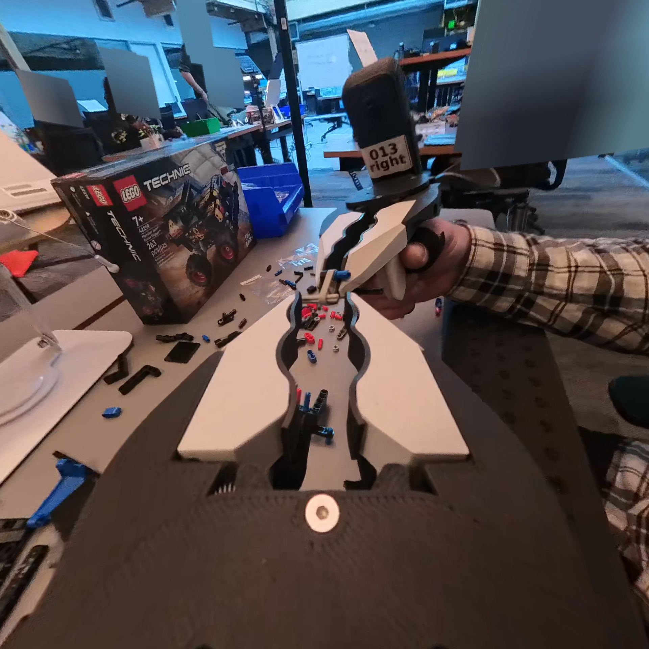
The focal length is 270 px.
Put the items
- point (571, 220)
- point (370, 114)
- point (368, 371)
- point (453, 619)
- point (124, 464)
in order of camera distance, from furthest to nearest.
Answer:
1. point (571, 220)
2. point (370, 114)
3. point (368, 371)
4. point (124, 464)
5. point (453, 619)

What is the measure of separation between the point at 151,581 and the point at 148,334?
1.334ft

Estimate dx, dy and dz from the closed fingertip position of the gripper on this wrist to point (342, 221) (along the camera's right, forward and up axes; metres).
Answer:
(0.014, 0.062, 0.065)

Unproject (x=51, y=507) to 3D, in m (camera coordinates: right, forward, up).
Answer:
(-0.218, 0.217, -0.146)

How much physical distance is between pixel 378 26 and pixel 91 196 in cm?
640.8

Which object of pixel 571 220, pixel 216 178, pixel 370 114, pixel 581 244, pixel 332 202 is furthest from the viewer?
pixel 332 202

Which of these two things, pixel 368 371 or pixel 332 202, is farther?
pixel 332 202

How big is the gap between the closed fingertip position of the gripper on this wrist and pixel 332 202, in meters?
2.891

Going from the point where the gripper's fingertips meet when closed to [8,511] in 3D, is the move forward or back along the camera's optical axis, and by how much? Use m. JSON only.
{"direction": "forward", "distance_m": 0.072}

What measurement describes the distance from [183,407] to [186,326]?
1.148 feet

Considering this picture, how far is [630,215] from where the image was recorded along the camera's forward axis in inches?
77.22

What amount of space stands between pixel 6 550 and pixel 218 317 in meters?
0.272

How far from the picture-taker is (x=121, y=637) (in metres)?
0.037

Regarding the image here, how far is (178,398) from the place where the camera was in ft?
0.251

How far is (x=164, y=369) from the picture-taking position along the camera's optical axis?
327mm

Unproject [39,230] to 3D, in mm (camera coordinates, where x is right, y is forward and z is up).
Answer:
(-290, 276, 96)

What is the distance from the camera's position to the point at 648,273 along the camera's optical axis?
25.4 centimetres

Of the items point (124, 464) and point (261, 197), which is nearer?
point (124, 464)

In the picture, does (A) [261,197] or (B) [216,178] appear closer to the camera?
(B) [216,178]

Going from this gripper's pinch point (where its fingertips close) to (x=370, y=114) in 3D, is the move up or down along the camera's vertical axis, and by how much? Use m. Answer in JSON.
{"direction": "up", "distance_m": 0.148}

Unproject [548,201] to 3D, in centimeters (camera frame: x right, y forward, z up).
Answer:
(188.6, 229.0, 103.1)

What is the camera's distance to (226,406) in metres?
0.074

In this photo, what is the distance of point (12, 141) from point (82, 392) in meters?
0.284

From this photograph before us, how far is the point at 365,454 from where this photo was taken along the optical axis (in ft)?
0.239

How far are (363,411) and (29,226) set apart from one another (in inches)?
15.07

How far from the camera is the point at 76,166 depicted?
2397 mm

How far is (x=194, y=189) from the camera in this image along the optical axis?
38.3 centimetres
